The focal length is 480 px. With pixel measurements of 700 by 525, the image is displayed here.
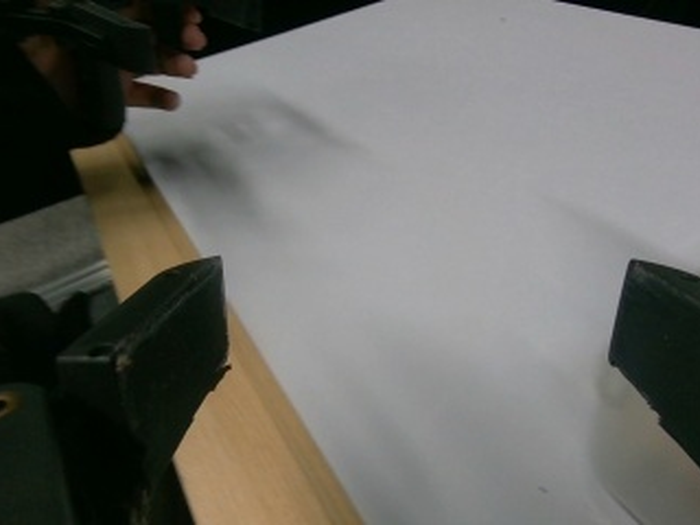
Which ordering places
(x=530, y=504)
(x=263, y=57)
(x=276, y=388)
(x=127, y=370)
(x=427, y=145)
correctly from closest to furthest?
(x=127, y=370)
(x=530, y=504)
(x=276, y=388)
(x=427, y=145)
(x=263, y=57)

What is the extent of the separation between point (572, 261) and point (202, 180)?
0.889ft

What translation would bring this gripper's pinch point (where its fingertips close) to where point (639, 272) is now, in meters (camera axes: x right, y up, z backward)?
(0.039, 0.005, 0.029)

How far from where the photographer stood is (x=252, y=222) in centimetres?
32.1

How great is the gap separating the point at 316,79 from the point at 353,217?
0.241 meters

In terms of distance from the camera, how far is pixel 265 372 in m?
0.235

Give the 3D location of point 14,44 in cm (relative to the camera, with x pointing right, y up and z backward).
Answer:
(-20.7, 13.5, -30.1)

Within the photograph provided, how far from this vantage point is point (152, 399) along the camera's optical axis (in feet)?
0.224

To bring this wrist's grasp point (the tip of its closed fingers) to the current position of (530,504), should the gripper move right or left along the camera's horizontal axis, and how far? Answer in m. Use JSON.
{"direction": "right", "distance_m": 0.051}

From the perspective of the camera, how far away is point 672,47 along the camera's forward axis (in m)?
0.420

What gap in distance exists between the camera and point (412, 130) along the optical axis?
1.248 ft

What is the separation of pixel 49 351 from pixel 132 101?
191 mm

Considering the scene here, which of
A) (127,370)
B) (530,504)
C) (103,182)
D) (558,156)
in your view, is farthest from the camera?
(103,182)

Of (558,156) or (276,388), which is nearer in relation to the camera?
(276,388)

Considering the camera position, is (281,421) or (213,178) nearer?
(281,421)

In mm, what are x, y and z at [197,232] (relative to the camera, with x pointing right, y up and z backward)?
(-101, 20, -322)

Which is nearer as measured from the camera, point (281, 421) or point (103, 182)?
point (281, 421)

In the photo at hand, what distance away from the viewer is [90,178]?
43.8 centimetres

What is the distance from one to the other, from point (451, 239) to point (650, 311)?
197 mm

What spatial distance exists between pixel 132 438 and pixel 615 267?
24.4cm

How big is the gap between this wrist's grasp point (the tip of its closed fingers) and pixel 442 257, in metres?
0.160

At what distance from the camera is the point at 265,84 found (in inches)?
19.66

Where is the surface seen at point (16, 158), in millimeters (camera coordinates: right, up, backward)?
(-243, 76, -356)

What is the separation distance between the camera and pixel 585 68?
41.3cm

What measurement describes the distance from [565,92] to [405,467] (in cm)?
33.9

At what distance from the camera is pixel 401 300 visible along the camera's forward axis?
24.8cm

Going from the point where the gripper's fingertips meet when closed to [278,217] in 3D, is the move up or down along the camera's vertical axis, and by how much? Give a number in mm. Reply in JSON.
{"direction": "up", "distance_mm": 36}
